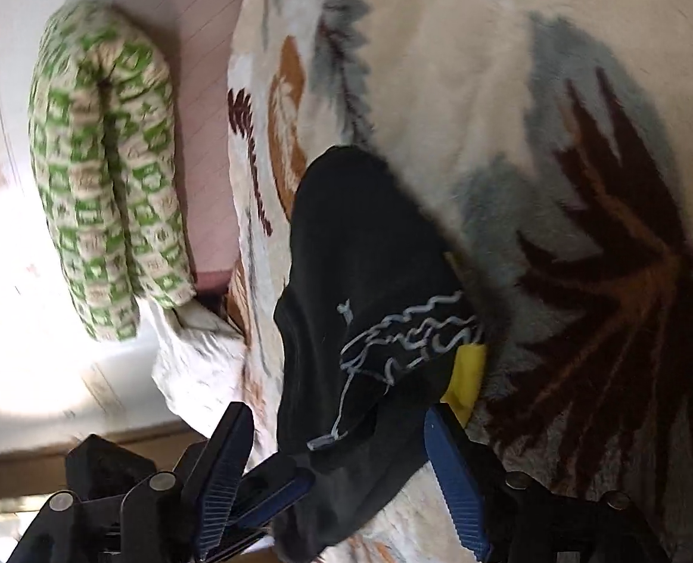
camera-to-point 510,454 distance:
4 in
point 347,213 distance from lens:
6 in
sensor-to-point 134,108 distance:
13 in
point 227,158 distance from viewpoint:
19 in
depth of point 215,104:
17 in
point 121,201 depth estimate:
17 in
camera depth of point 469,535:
3 in
